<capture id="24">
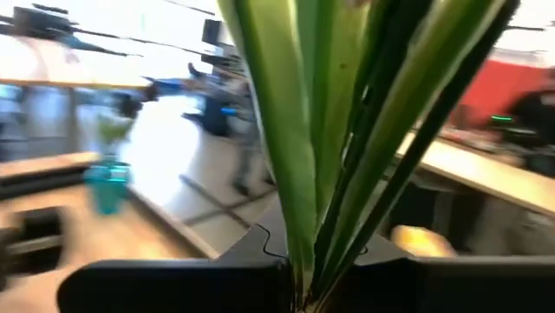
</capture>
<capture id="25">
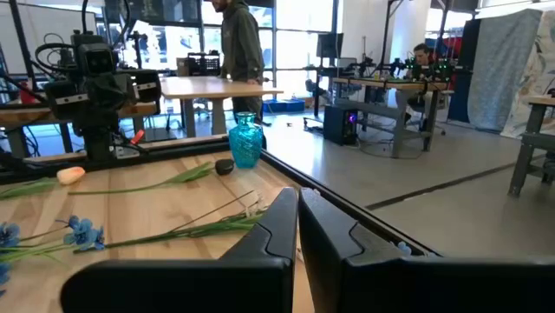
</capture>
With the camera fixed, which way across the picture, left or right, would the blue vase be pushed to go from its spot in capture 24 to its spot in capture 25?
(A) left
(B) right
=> (B) right
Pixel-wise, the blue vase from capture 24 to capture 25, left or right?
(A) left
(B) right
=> (B) right
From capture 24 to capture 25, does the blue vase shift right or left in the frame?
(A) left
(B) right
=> (B) right
